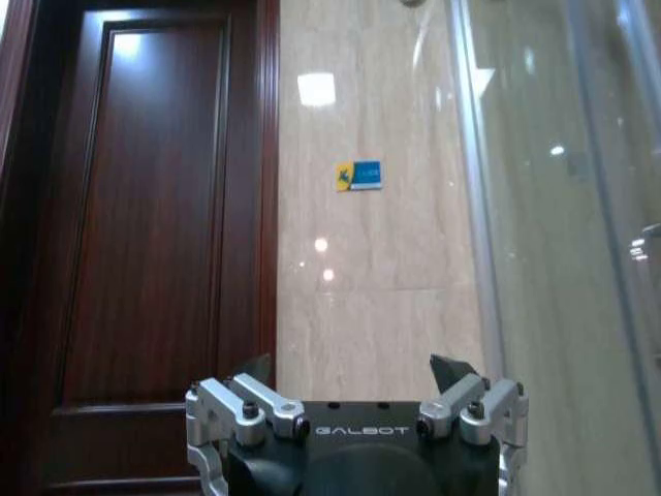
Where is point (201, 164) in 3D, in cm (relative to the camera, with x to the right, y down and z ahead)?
(-40.0, -19.8, 101.5)

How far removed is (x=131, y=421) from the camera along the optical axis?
0.86 m

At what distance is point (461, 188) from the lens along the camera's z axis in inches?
35.12

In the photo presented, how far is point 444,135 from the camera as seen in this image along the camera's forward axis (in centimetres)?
92.5

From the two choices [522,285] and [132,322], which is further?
[132,322]

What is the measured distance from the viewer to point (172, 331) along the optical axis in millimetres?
916

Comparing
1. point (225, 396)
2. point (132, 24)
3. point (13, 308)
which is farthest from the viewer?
point (132, 24)

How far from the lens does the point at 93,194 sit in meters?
1.00

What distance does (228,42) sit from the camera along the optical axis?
1.10 metres

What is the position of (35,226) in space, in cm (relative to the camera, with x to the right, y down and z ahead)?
(-86.2, -5.4, 96.3)

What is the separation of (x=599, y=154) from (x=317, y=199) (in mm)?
586

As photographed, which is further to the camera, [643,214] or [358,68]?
[358,68]

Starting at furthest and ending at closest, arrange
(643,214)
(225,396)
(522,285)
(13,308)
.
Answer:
(13,308) > (522,285) > (643,214) > (225,396)

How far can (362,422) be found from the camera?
124mm

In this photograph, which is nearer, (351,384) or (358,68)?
(351,384)

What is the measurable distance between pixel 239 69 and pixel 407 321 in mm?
790

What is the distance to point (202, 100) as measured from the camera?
106.0 centimetres

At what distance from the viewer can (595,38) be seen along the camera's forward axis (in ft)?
1.66

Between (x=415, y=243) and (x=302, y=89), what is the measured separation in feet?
1.50

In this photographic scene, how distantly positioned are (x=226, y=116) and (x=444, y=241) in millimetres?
711

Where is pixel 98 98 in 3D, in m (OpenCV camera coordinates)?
(-0.750, -0.366, 1.063)

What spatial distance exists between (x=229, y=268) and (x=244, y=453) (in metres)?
0.87

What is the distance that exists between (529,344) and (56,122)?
1.39 meters
